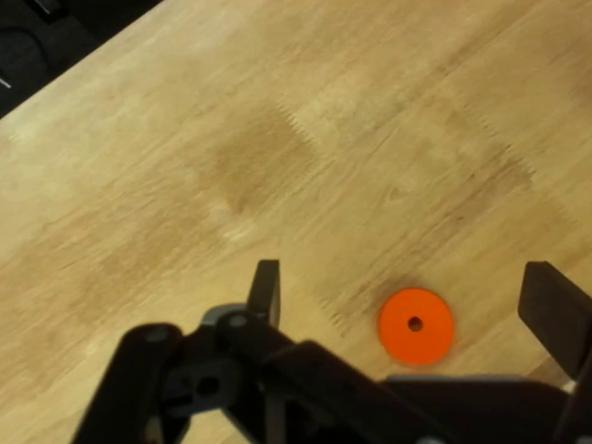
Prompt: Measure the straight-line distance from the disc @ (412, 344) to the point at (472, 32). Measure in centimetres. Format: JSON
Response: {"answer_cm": 17.9}

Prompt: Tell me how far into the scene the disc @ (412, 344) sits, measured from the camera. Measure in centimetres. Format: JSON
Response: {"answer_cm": 21.9}

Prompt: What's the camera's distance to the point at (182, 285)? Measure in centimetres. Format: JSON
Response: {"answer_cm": 24.6}

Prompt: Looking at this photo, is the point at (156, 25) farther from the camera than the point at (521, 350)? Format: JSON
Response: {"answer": true}

